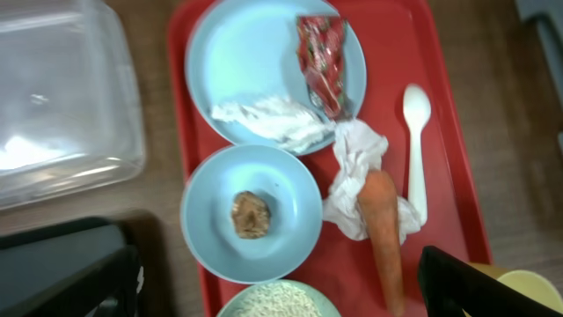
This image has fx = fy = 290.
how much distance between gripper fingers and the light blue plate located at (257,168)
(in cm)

around 19.6 cm

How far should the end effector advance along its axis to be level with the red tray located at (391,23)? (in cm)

around 30.4 cm

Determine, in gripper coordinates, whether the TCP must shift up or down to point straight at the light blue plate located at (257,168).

down

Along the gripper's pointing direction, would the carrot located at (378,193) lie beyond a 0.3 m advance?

no

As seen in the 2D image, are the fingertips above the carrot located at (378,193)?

no

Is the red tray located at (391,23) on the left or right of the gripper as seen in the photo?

right

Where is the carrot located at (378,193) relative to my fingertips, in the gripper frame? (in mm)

right 92 mm, down 75 mm and forward 158 mm

